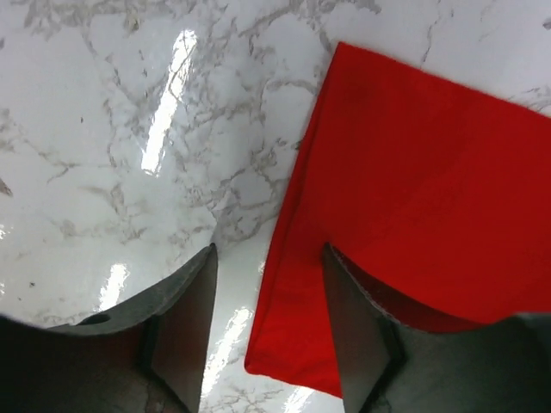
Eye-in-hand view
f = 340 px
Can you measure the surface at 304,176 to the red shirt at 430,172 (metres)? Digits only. 0.050
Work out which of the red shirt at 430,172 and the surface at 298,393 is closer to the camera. red shirt at 430,172
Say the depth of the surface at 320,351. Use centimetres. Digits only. 17.6
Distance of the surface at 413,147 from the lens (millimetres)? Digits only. 129
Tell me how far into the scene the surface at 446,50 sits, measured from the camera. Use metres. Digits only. 0.118
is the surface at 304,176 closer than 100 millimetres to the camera No
